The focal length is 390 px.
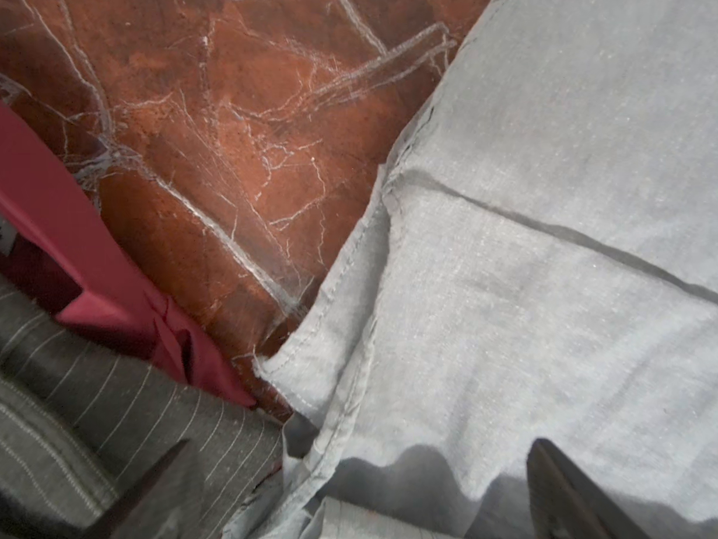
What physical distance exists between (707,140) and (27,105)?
0.945ft

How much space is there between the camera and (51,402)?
0.137m

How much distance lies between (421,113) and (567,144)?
6.1 cm

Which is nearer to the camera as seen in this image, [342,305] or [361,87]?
[361,87]

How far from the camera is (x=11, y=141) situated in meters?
0.150

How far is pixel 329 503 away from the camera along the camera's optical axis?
181 millimetres

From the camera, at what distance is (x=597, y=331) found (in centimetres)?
17.7

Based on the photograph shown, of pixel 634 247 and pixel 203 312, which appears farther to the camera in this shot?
pixel 203 312

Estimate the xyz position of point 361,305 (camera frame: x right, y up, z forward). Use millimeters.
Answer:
(1, -14, 178)

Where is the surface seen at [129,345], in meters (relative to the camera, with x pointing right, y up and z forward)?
(-0.093, -0.028, 0.164)

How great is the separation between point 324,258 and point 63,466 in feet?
0.364

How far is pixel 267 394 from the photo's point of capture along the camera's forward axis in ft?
0.664

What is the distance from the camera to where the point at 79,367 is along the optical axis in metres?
0.140

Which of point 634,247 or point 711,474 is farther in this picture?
point 711,474

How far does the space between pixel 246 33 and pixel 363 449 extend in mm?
184

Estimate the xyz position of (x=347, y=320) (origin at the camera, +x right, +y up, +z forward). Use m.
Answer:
(-0.005, -0.021, 0.180)

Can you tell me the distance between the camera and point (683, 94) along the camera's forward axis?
148mm

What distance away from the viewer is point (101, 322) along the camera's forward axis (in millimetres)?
147

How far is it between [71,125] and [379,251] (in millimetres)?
147

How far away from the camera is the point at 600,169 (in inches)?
6.21

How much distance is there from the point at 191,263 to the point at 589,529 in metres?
0.172
